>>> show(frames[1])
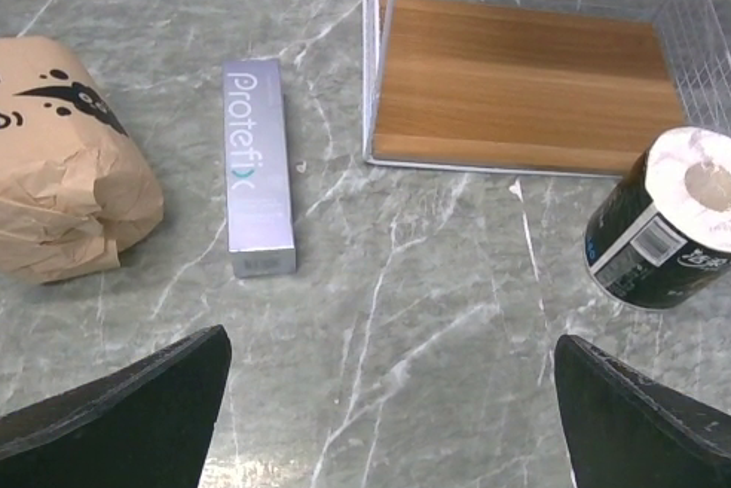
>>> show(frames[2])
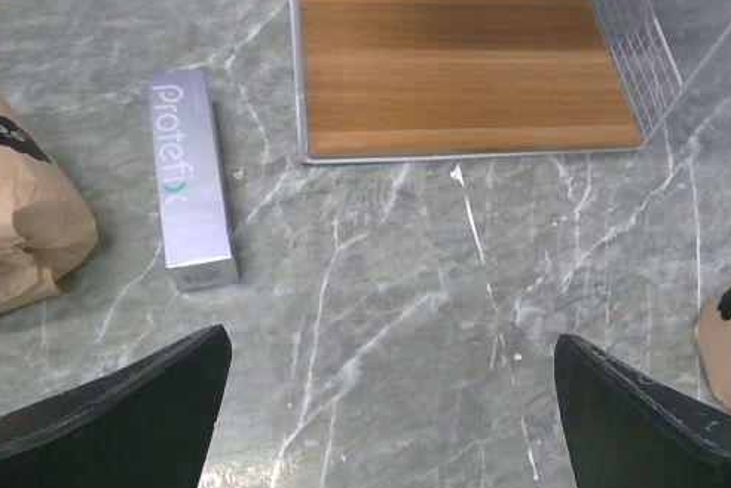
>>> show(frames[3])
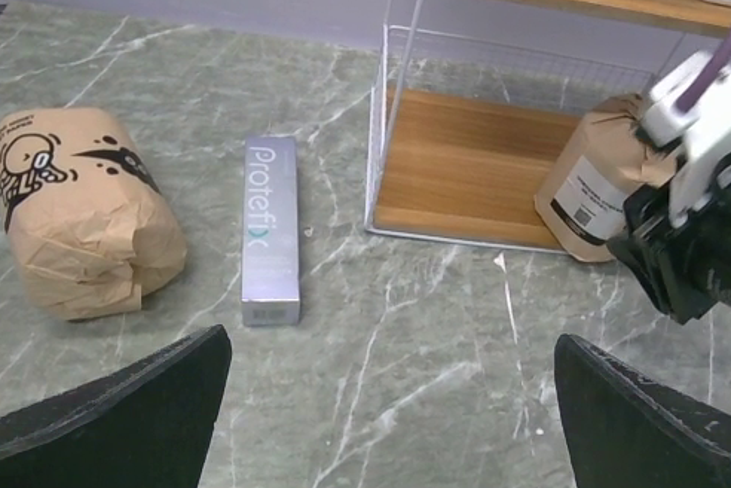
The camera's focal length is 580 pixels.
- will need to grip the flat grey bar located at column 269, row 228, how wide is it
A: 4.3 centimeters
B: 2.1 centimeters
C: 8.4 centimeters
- A
